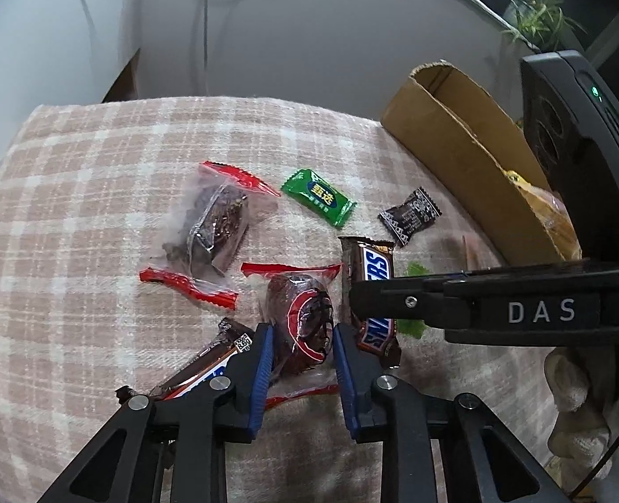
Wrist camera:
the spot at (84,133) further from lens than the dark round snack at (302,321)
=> Yes.
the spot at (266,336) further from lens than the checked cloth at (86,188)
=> No.
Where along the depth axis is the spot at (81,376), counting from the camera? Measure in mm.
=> Estimated at 92 mm.
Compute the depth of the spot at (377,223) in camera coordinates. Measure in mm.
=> Maybe 183 mm.
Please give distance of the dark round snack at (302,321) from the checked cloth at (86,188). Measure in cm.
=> 15.6 cm
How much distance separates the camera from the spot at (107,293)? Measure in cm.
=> I'd estimate 11.4 cm.
